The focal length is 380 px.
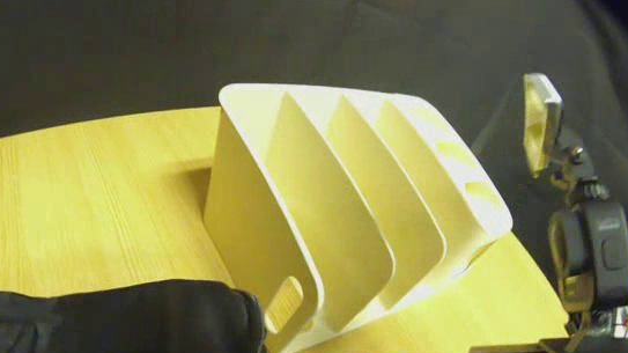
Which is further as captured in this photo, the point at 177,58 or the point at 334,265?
the point at 177,58

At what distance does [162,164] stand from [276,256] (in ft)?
0.987

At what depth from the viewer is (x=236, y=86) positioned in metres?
0.394

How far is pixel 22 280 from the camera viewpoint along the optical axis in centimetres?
29.6

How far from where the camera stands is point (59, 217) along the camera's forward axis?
1.265 ft

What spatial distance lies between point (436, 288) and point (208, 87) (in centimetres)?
53.2

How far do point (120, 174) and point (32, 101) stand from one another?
205 millimetres

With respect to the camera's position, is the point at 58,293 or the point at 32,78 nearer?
the point at 58,293

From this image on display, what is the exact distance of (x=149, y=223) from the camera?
433mm

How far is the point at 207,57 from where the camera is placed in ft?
1.941

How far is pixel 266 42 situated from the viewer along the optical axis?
0.631 metres

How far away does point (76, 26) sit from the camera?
41.0cm

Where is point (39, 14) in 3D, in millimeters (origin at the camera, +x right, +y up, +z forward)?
(-311, 281, 360)

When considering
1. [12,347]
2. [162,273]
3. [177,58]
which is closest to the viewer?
[12,347]

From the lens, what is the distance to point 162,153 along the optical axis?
1.809ft

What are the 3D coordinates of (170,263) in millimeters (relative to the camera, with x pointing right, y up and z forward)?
(-167, -115, 397)

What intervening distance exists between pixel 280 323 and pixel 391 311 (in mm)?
193
